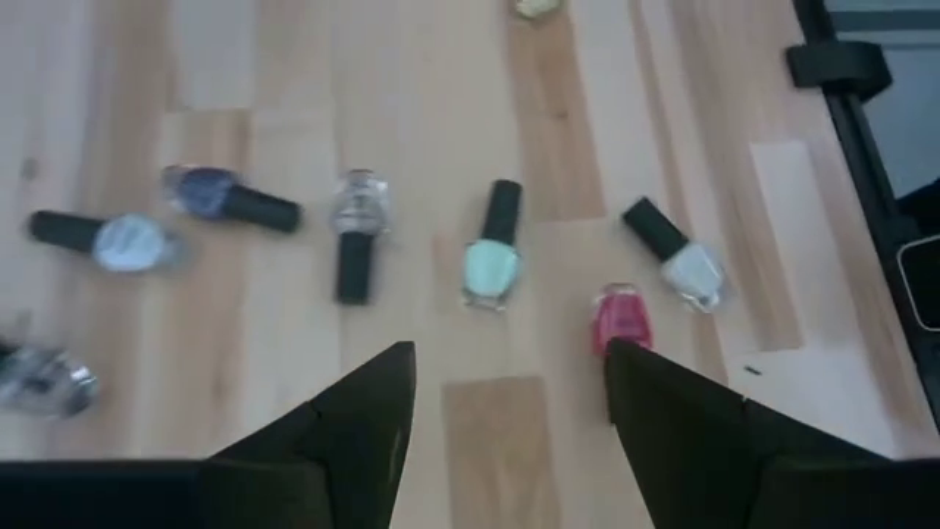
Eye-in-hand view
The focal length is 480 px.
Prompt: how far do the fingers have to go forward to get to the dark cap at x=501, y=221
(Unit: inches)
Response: 4.8

